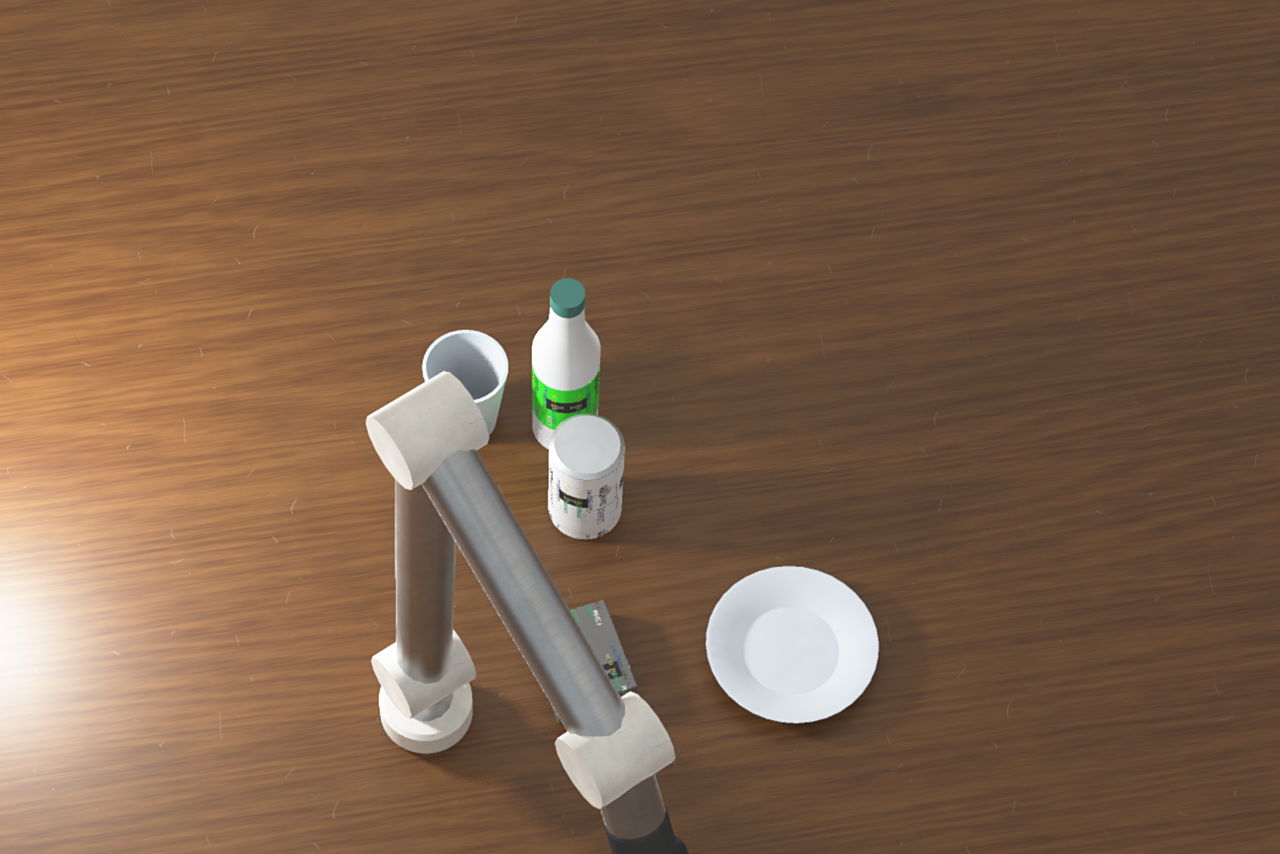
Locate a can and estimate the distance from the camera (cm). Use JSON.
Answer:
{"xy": [586, 476], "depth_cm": 280.9}

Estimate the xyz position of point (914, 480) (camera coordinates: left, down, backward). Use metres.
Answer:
(-0.251, 0.049, -2.954)

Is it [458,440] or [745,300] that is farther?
[745,300]

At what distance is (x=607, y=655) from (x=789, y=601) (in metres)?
0.177

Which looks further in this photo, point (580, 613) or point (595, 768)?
point (580, 613)

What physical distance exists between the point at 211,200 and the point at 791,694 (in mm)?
743

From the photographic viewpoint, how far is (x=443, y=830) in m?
2.773

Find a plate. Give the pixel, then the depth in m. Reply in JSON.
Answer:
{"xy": [792, 644], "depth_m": 2.865}

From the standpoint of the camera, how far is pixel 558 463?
2.815 metres

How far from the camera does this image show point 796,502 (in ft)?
9.643

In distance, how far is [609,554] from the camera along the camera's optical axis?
9.539 feet

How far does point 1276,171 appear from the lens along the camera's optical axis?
123.32 inches

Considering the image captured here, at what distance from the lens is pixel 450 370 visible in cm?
294.3

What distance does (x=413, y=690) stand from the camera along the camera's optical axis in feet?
8.893

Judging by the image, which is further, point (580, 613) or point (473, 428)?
point (580, 613)

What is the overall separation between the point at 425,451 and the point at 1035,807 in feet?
2.516

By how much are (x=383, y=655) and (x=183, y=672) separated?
0.718 ft

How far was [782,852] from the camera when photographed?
9.099ft

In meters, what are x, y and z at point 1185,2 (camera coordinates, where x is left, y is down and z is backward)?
(-0.545, -0.424, -3.228)
